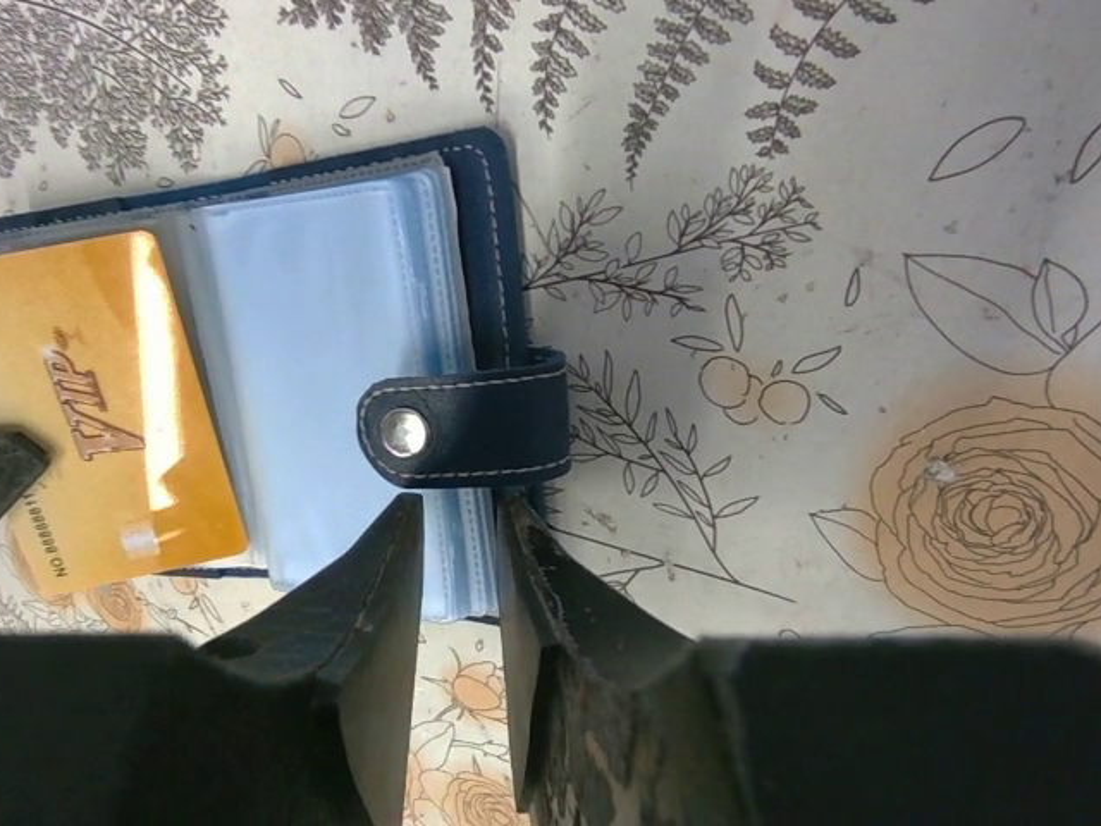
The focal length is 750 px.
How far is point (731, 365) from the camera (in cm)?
13.1
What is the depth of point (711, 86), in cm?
12.0
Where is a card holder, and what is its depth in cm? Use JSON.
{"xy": [484, 394], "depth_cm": 13.0}
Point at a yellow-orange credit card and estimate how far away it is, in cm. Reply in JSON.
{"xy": [52, 327], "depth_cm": 16.7}
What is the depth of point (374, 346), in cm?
15.4
